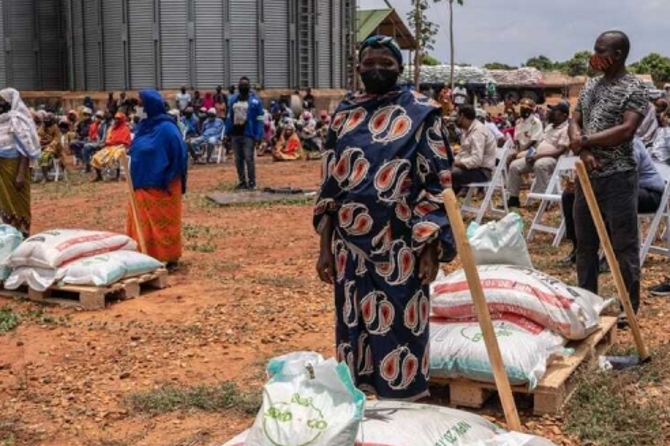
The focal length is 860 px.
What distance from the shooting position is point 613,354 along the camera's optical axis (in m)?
5.09

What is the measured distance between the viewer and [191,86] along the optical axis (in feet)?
84.9

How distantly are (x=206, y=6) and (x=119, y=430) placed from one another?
22.6 m

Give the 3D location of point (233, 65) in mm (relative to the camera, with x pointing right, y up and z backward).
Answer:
(-3046, 4724, -25829)

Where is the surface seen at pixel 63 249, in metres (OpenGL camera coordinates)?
(-2.17, -0.21, -6.89)

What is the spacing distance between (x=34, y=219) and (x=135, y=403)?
25.0ft

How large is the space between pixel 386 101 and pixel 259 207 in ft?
29.3

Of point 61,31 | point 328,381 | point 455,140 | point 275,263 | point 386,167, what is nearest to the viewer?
point 328,381

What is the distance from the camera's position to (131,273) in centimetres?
702

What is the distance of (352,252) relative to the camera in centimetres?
346

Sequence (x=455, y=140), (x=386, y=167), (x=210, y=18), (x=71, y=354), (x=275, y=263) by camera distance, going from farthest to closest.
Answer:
1. (x=210, y=18)
2. (x=455, y=140)
3. (x=275, y=263)
4. (x=71, y=354)
5. (x=386, y=167)

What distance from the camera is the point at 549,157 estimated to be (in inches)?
402

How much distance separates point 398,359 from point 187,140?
16152 millimetres

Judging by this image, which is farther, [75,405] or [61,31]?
[61,31]

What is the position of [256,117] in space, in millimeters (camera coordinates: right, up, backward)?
(-1232, 1661, -13525)

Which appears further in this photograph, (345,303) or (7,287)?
(7,287)

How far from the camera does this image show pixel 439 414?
303cm

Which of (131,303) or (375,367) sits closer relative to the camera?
(375,367)

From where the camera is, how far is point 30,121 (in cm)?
851

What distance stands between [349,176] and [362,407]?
99 centimetres

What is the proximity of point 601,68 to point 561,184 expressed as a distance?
165 inches

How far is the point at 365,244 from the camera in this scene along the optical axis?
11.1 feet

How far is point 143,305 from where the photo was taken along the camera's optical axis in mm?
6782
